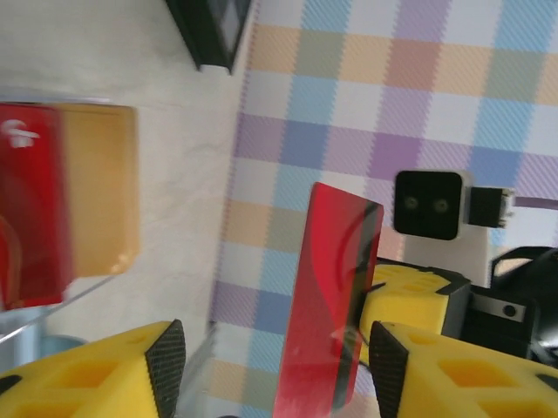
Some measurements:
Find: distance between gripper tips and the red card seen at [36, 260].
Approximately 4.8 inches.

